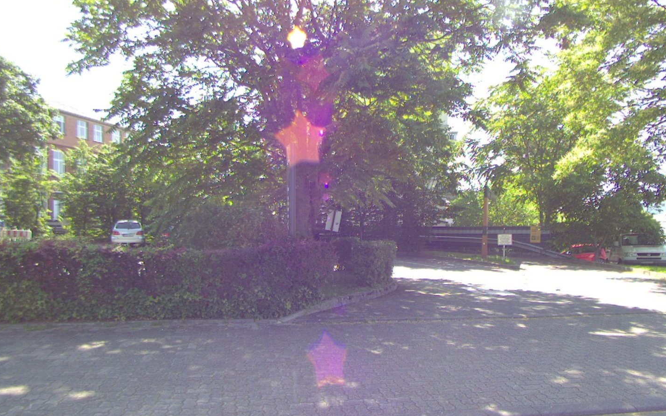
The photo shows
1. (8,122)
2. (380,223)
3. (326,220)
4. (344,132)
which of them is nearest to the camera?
(344,132)

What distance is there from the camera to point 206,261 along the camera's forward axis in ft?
21.9

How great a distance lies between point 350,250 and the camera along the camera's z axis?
33.0 feet

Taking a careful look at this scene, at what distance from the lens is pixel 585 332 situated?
22.0ft

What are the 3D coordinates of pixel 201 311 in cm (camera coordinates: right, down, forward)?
(-194, 147, 666)

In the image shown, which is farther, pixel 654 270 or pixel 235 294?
pixel 654 270

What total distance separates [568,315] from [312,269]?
450cm

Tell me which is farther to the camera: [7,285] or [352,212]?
[352,212]

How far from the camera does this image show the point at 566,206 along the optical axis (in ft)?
82.7

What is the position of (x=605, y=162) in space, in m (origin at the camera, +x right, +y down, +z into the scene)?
(11.23, -1.77, 19.08)

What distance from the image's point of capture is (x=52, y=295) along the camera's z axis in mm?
6186

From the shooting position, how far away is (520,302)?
8719mm

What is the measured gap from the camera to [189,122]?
9.06 metres

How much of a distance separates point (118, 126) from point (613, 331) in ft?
32.7

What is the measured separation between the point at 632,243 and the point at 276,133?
57.3 feet

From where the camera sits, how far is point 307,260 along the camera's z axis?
7496mm

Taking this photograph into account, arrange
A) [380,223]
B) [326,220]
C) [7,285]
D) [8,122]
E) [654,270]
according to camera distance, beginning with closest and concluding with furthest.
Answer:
[7,285], [326,220], [654,270], [8,122], [380,223]

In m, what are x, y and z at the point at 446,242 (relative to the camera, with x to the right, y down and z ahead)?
(6.90, 2.04, 27.88)

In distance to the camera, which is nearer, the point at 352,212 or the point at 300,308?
the point at 300,308

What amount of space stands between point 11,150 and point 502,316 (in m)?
20.5

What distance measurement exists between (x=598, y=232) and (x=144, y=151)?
19865 mm

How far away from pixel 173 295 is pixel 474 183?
29.3 meters

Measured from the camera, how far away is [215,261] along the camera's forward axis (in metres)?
6.70
